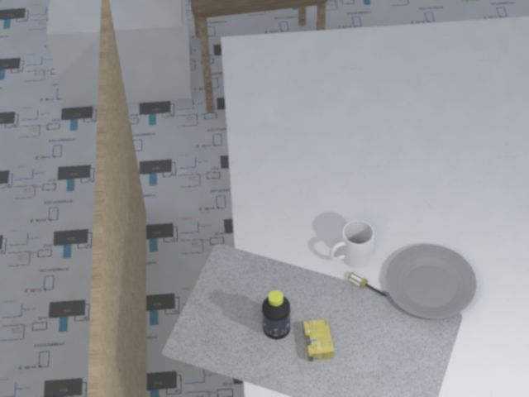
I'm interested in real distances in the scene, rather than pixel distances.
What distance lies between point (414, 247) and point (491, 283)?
7.28 inches

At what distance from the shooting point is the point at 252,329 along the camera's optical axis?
2383 mm

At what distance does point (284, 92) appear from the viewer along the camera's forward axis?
282.9 cm

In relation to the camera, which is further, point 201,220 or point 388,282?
point 201,220

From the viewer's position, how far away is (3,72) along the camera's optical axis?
12.979 ft

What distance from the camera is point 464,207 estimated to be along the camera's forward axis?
101.56 inches

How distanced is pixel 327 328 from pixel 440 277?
29.4 centimetres

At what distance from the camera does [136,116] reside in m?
3.804

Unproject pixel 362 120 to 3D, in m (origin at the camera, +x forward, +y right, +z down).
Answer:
(2.761, 0.244, -0.194)

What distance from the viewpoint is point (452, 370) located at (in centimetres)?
230.8

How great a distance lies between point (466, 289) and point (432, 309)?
9.0cm

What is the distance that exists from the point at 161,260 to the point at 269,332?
1.118 m

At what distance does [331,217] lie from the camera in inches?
101.17

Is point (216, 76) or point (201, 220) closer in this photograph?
point (201, 220)

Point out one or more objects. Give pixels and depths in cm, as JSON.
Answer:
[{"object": "bottle", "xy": [276, 316], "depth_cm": 229.9}, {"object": "screwdriver", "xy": [362, 282], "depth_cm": 242.8}]

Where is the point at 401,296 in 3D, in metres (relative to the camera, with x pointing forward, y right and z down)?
(2.413, 0.297, 0.213)

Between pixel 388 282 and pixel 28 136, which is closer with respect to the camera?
pixel 388 282

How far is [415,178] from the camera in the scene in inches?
103.88
